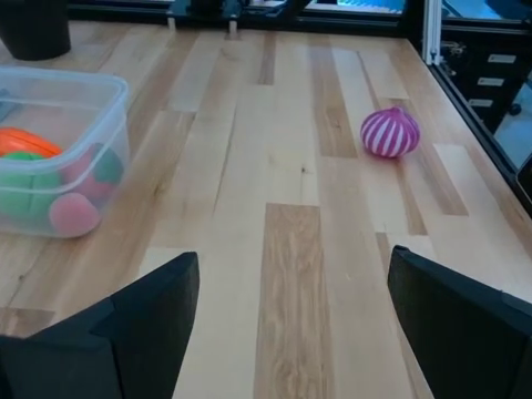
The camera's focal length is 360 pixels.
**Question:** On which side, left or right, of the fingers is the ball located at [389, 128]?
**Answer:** right

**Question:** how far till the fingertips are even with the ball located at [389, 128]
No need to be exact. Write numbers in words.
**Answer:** twenty-five centimetres

